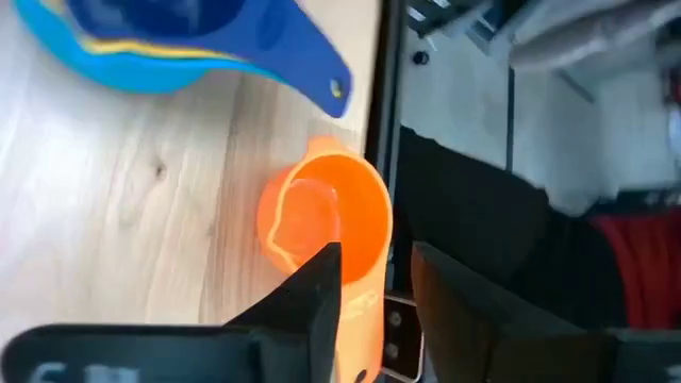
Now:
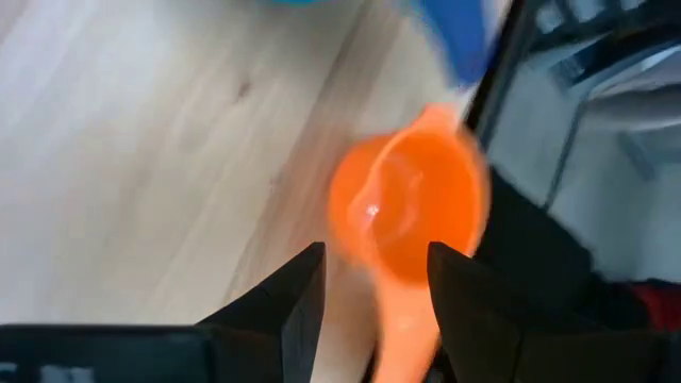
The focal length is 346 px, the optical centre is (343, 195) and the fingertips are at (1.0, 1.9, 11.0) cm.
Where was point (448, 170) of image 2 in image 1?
[355, 179]
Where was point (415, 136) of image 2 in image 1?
[315, 162]
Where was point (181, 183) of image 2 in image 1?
[129, 260]
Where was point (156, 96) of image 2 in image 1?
[86, 198]
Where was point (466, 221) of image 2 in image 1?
[382, 215]
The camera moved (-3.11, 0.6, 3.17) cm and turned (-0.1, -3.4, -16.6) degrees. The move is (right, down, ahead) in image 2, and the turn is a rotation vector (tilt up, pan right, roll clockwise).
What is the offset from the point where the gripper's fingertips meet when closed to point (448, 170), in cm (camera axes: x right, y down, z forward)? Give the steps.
Same point in image 1: (355, 179)
Lens distortion: small
Corrected for the turn = (355, 179) rotated by (0.1, 3.4, 16.6) degrees = (380, 185)
Disparity in x = 380 - 448 = -68 px
Pixels from centre = 380 - 343 = 37 px
Depth = (focal length · move right - pixels from centre · move ahead) / disparity = (346 · (-3.11) - 37 · 3.17) / (-68) = (-1076.06 - 117.29) / (-68) = -1193.35 / (-68) = 17.5 cm
Right of the camera = (x - centre x) · depth / focal length = (448 - 343) · 17.5 / 346 = 5.3 cm
Down from the camera = (y - centre y) · depth / focal length = (170 - 195) · 17.5 / 346 = -1.3 cm
Offset = (right, down, depth) - fingertips = (5.3, -1.3, 17.5) - (1.0, 1.9, 11.0) = (4.3, -3.2, 6.5) cm
Between the fingers? no
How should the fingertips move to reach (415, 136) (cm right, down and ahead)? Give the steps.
Same point in image 1: (315, 162)
Lens distortion: small
Corrected for the turn = (315, 162) rotated by (0.1, 3.4, 16.6) degrees = (346, 158)
Disparity in x = 346 - 415 = -69 px
Pixels from centre = 346 - 343 = 3 px
Depth = (focal length · move right - pixels from centre · move ahead) / disparity = (346 · (-3.11) - 3 · 3.17) / (-69) = (-1076.06 - 9.51) / (-69) = -1085.57 / (-69) = 15.7 cm
Right of the camera = (x - centre x) · depth / focal length = (415 - 343) · 15.7 / 346 = 3.3 cm
Down from the camera = (y - centre y) · depth / focal length = (136 - 195) · 15.7 / 346 = -2.7 cm
Offset = (right, down, depth) - fingertips = (3.3, -2.7, 15.7) - (1.0, 1.9, 11.0) = (2.3, -4.6, 4.7) cm
Between the fingers? no
